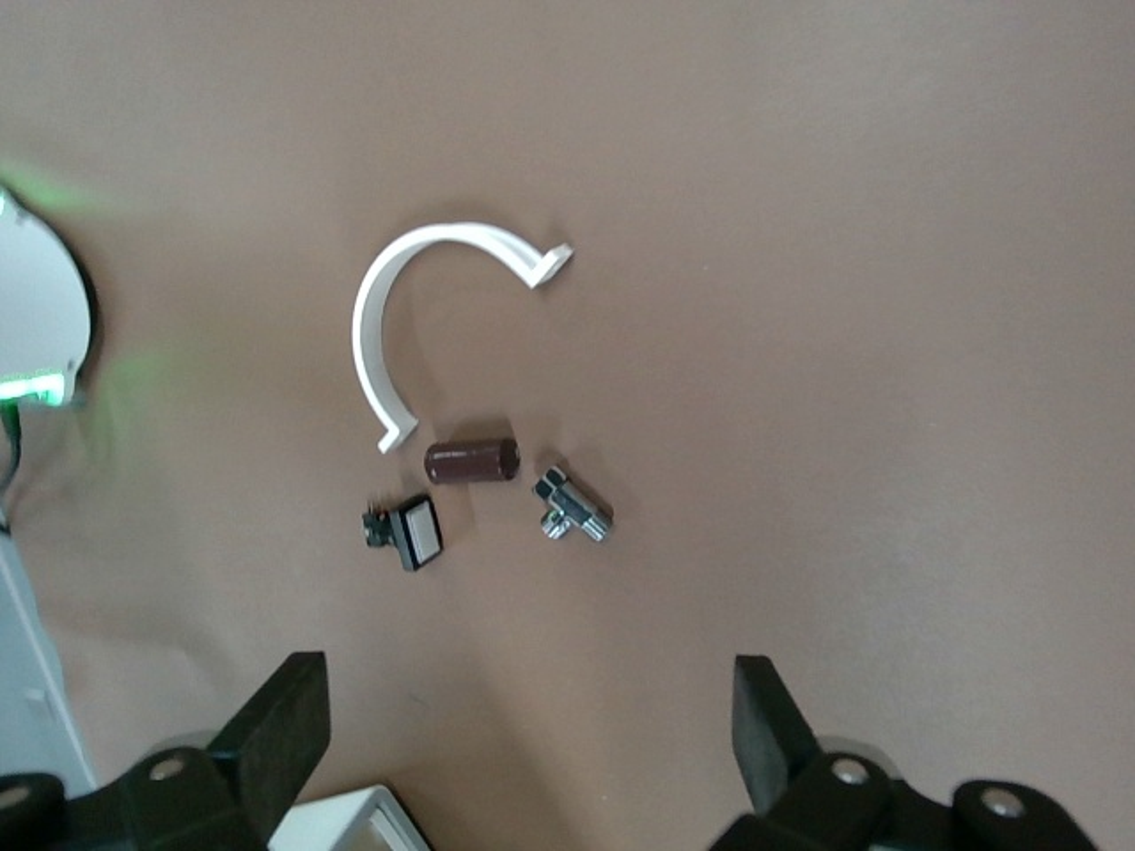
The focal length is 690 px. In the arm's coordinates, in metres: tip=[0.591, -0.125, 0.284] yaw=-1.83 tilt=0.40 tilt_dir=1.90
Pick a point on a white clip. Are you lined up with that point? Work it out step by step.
White clip: at (369, 323)
Going straight down, the gripper lands at: (711, 397)
Error right in the image: about -0.237 m
Error up in the image: about 0.040 m
Image right, in the arm's axes = (cos(yaw), sin(yaw)) = (cos(-1.83), sin(-1.83)) = (-0.256, -0.967)
Image up, in the arm's axes = (-sin(yaw), cos(yaw)) = (0.967, -0.256)
Move = error right * image right + error up * image up = -0.237 * (-0.256, -0.967) + 0.040 * (0.967, -0.256) = (0.099, 0.219) m
Target = tip + move = (0.591, -0.125) + (0.099, 0.219) = (0.690, 0.094) m
Distance to move = sqrt(0.099^2 + 0.219^2) = 0.240 m
Lined up (within 0.02 m)? 0.240 >= 0.02, so no
